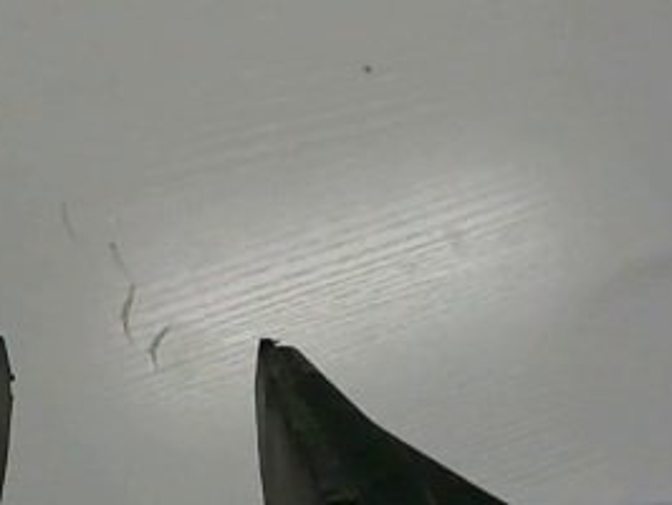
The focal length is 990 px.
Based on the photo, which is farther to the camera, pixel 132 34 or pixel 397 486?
pixel 132 34

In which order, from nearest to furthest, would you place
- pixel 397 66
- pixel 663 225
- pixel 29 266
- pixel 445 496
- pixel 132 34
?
pixel 445 496 < pixel 29 266 < pixel 132 34 < pixel 397 66 < pixel 663 225

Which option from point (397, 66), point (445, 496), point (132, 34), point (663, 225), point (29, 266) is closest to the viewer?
point (445, 496)

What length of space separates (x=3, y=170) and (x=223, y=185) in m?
0.084

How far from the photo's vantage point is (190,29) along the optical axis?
0.386 m

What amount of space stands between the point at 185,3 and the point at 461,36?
0.117 metres

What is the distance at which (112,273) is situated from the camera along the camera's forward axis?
36.5cm

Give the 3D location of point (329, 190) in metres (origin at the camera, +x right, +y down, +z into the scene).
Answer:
(-0.004, -0.025, 0.398)

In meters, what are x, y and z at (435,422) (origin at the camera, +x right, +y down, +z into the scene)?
(0.038, 0.067, 0.402)

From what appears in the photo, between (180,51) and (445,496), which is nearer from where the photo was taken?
(445,496)

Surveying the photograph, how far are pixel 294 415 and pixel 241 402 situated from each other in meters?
0.268

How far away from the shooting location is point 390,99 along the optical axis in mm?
411

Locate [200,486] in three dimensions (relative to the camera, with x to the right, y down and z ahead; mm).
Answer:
(-51, 87, 367)

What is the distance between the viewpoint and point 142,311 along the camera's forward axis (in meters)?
0.367

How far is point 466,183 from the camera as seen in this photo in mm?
418

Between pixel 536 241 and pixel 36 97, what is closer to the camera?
pixel 36 97

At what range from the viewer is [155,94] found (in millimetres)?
378

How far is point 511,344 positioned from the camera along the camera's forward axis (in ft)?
1.367

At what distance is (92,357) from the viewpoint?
35.9 cm

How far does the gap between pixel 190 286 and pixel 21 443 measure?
86 mm

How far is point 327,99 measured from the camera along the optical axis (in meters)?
0.402

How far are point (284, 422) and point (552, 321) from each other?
31.9 cm

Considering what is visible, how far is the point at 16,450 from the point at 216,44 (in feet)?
0.571
